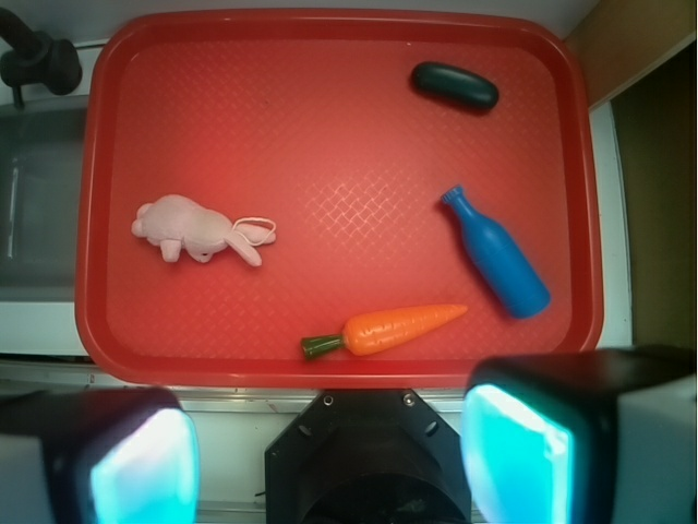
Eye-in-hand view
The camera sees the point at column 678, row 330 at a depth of 258 mm.
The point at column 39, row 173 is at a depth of 305 mm.
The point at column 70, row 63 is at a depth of 295 mm.
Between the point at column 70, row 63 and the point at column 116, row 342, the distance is 249 mm.
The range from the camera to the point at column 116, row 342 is 283 mm.
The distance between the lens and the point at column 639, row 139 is 286 mm.
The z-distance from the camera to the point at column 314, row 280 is 292 mm.
